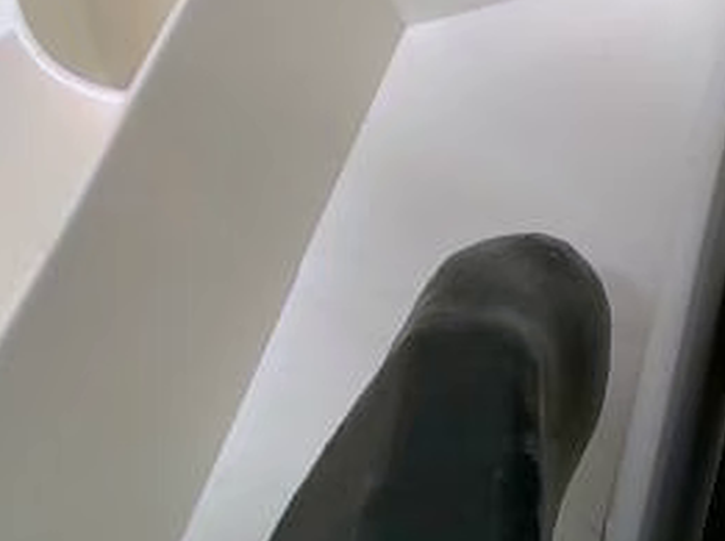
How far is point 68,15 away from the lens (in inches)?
5.88

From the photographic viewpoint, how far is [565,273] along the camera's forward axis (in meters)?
0.092

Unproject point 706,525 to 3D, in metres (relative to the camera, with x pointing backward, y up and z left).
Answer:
(-0.100, -0.023, -0.031)

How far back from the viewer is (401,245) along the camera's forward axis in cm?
13.6

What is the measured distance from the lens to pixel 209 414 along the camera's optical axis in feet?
0.429

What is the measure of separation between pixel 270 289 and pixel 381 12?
0.137ft

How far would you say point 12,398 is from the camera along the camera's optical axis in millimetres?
106

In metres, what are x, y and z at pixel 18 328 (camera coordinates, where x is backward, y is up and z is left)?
(-0.105, -0.005, 0.029)

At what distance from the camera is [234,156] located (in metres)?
0.130

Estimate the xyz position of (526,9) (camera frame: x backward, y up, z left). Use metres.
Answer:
(-0.145, 0.034, -0.021)

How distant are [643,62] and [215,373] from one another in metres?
0.060

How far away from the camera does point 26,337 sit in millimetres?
106

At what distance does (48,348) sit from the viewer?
4.27 inches

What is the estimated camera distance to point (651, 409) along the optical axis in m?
0.073

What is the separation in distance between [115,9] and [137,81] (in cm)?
4.6

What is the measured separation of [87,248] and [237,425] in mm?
32

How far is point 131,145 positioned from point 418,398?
2.08 inches
